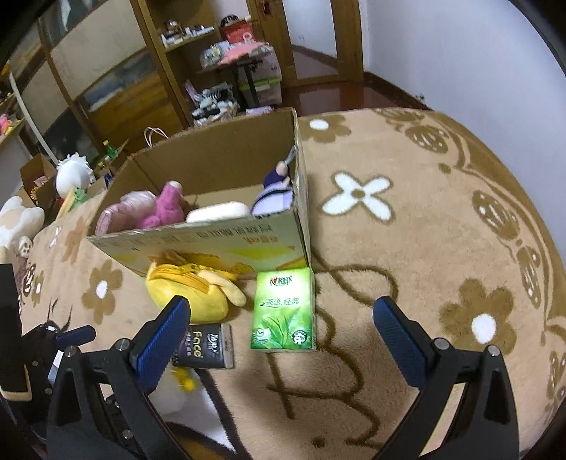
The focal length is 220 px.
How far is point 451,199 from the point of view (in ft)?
0.729

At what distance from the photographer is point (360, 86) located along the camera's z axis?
1541 mm

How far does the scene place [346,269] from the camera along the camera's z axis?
0.211 m

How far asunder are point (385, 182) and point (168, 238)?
257 mm

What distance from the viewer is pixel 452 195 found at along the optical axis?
225 millimetres

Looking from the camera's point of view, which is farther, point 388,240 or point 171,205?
point 171,205

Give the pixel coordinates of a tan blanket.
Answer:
(406, 247)

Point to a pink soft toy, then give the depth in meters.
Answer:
(166, 207), 0.247 meters

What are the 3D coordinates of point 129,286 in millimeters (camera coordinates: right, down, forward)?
(-225, 76, 258)

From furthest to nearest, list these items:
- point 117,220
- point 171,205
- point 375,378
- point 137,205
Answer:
point 171,205
point 137,205
point 117,220
point 375,378

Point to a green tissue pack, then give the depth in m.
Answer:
(284, 311), 0.174 m

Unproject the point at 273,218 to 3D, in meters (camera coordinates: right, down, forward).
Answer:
(-0.005, -0.010, 0.136)

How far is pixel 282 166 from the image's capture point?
8.16 inches

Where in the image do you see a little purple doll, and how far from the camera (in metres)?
(274, 197), 0.190 metres

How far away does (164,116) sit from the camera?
110.3 centimetres

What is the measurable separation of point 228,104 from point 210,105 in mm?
111

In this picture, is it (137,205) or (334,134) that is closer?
(137,205)

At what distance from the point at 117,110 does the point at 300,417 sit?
5.544 feet

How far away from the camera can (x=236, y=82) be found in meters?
1.210

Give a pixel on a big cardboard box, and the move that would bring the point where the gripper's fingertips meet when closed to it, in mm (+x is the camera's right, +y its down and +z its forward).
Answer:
(212, 243), offset (-55, -30, 34)

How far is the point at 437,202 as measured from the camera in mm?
224

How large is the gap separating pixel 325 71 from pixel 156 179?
1.952 meters
